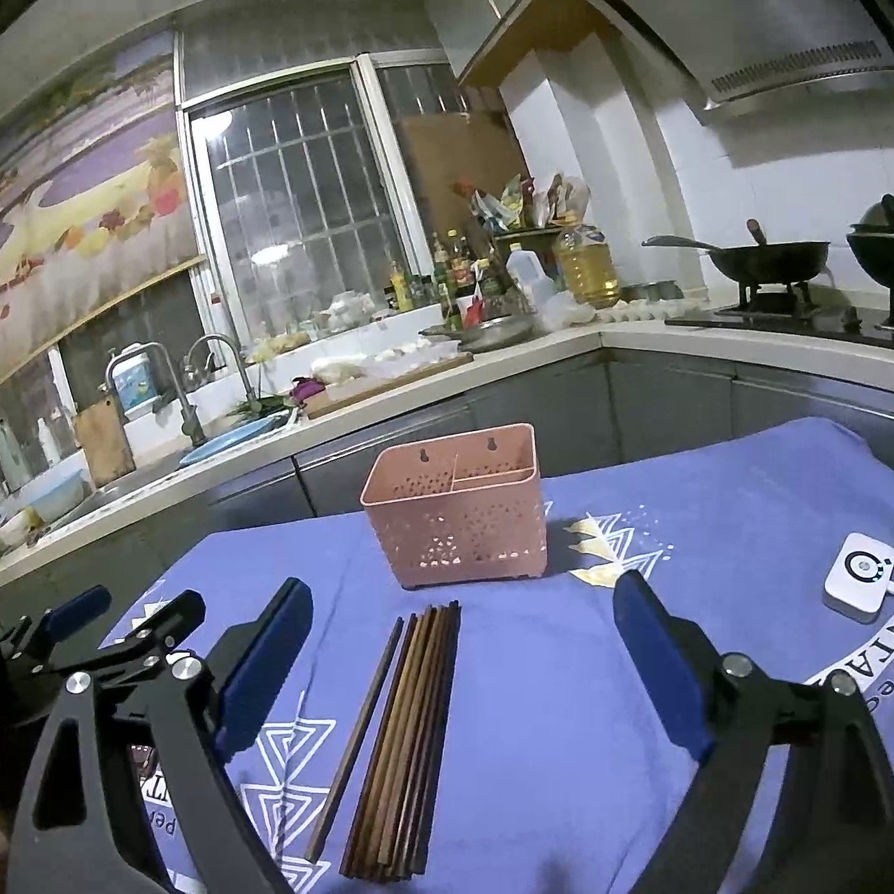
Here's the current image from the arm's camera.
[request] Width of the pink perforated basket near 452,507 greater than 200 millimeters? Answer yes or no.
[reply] no
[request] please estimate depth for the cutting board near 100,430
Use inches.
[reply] 40.2
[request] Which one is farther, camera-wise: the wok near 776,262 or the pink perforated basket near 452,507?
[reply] wok
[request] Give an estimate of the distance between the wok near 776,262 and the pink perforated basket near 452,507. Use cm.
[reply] 79.8
